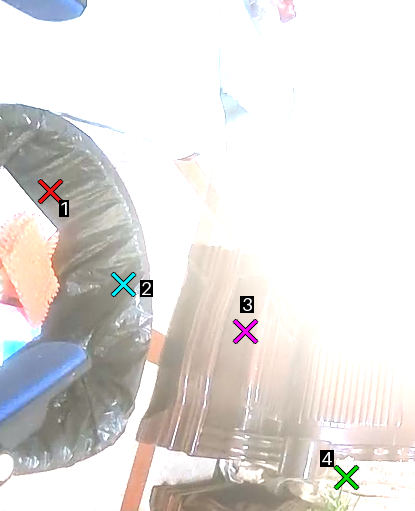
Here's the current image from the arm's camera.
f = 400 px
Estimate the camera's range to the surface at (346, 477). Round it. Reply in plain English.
That's 1.6 meters.
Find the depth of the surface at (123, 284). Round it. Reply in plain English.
0.5 meters, roughly.
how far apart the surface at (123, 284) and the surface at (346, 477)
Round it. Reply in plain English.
About 1.6 meters.
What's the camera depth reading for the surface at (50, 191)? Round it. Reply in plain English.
Close to 0.4 meters.
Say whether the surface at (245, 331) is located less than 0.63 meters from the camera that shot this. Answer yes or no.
No.
